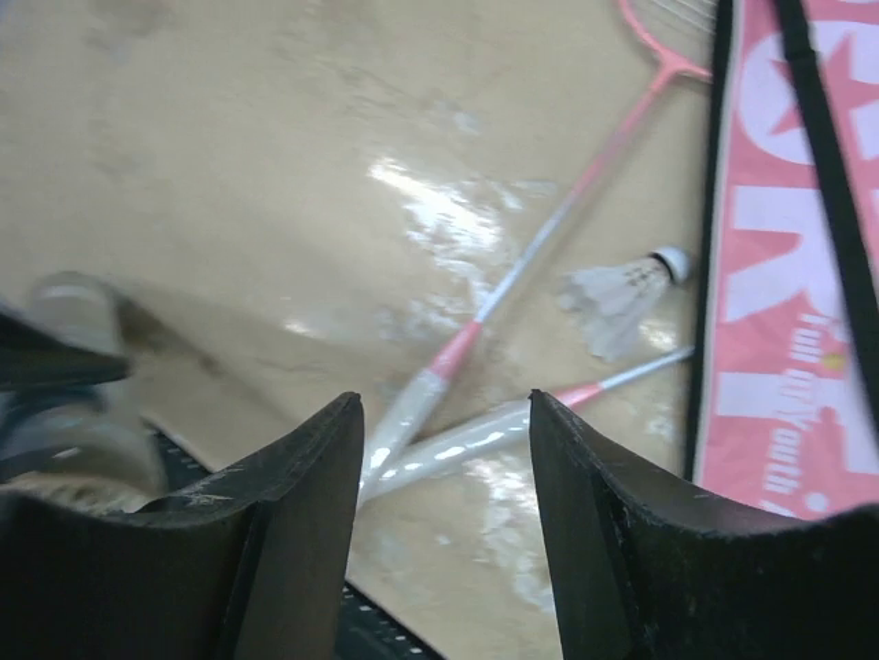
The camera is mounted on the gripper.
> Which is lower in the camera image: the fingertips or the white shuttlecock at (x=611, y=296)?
The fingertips are lower in the camera image.
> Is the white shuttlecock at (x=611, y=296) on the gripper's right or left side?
To grasp the white shuttlecock at (x=611, y=296), the jaws have to slide right.
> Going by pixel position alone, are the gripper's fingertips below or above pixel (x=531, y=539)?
In the 2D image, the gripper's fingertips are above pixel (x=531, y=539).
